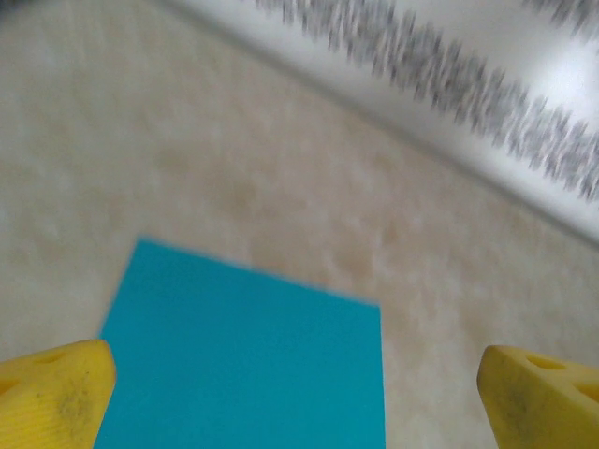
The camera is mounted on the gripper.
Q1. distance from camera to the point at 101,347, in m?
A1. Depth: 0.089 meters.

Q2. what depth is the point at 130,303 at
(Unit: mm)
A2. Its depth is about 230 millimeters.

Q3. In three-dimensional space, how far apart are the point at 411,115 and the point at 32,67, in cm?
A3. 39.8 centimeters

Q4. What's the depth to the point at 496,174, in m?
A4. 0.489 meters or so.

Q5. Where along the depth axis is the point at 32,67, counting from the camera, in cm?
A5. Approximately 29.6 centimeters.

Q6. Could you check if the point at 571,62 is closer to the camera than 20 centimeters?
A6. No

